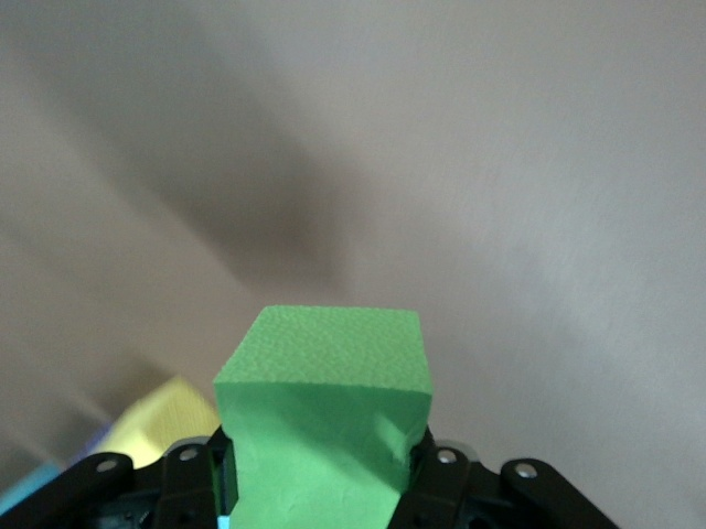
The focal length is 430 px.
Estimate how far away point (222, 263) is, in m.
0.275
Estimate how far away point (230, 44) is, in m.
0.227
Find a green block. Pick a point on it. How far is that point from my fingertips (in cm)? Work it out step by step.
Where the fingertips would meet: pixel (329, 430), depth ~ 16.4 cm
Green block: pixel (324, 386), depth ~ 12.1 cm
Forward = object depth - fingertip depth = 12.1 - 16.4 = -4.3 cm
Right of the fingertips ~ 0.1 cm
Down from the fingertips ~ -2.9 cm
Distance = sqrt(forward**2 + right**2 + down**2) = sqrt((-4.3)**2 + 0.1**2 + (-2.9)**2) = 5.2 cm
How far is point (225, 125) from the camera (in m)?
0.243
